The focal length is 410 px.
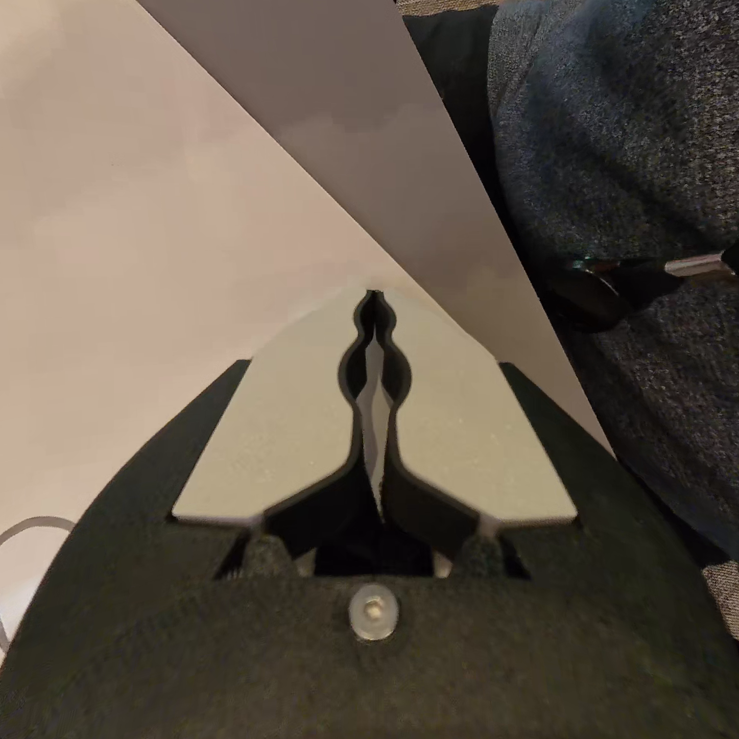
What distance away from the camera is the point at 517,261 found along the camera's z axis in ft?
0.524

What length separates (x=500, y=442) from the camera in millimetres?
77

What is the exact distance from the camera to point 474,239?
6.17 inches

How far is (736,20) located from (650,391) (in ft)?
0.411

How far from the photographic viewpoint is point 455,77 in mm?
262

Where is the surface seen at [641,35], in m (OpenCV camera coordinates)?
(0.093, -0.114, 0.128)

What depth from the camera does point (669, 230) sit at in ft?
0.452

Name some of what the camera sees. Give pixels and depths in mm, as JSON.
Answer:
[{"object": "table", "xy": [308, 76], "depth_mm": 149}]

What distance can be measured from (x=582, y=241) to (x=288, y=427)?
0.154m

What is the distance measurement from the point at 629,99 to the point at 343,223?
112mm

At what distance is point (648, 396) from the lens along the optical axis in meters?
0.171

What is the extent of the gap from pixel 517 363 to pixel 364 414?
6.2cm

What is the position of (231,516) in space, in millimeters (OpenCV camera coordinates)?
(-21, 22, 66)

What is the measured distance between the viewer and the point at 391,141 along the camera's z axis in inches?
6.04

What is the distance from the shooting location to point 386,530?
140 mm
